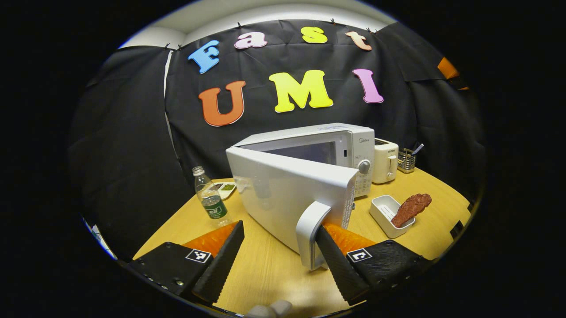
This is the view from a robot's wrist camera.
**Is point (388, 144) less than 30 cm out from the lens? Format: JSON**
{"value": false}

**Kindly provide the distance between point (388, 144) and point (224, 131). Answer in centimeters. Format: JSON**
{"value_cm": 82.3}

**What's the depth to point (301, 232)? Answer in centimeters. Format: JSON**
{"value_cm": 12.7}

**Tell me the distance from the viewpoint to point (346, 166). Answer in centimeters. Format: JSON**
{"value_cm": 38.1}

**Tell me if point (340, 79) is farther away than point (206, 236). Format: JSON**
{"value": true}

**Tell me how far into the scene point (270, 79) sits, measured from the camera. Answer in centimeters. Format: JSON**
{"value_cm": 69.9}

